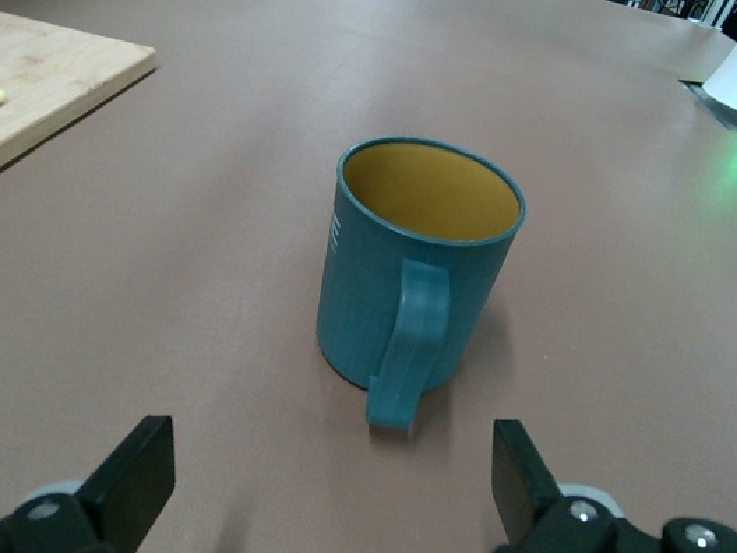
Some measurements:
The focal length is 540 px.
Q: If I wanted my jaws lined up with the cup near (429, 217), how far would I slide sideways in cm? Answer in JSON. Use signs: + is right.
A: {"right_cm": 4.0}
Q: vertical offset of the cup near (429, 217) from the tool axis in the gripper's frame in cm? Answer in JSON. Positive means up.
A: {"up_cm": 5.6}
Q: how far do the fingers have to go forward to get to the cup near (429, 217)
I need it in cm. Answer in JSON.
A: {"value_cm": 11.2}
